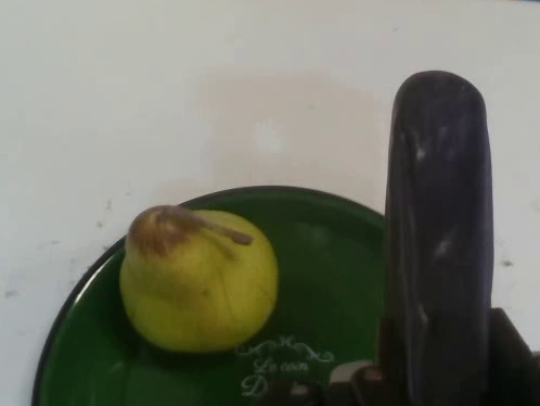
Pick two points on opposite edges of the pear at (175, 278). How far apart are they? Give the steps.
Real size ≈ 7.8 cm
Edge pixels: (119, 273), (277, 289)
Apparent size = √((277 − 119)² + (289 − 273)²) = 159 px
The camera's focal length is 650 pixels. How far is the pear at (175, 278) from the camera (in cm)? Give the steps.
Distance from the camera = focal length × real size ÷ apparent size = 650 × 7.8 ÷ 159 = 31.9 cm
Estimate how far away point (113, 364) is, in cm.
34.8
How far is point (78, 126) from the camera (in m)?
0.430
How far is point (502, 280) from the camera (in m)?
0.397
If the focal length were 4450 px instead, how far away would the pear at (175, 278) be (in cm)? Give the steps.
Distance from the camera = focal length × real size ÷ apparent size = 4450 × 7.8 ÷ 159 = 218.3 cm
